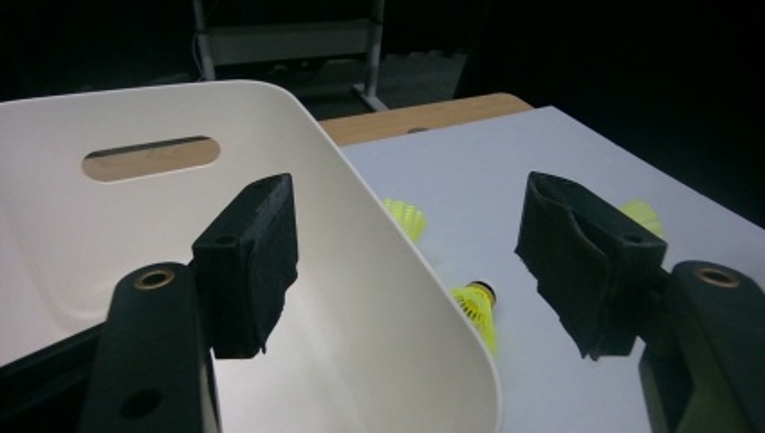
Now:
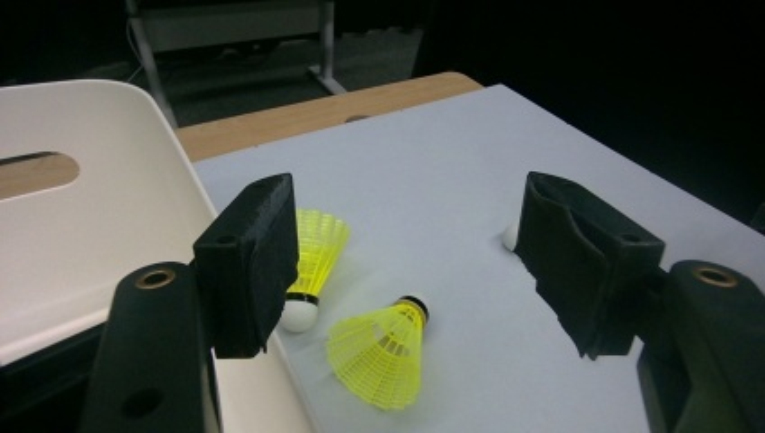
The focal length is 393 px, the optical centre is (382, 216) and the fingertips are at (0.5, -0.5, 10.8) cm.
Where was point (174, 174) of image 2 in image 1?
[310, 159]
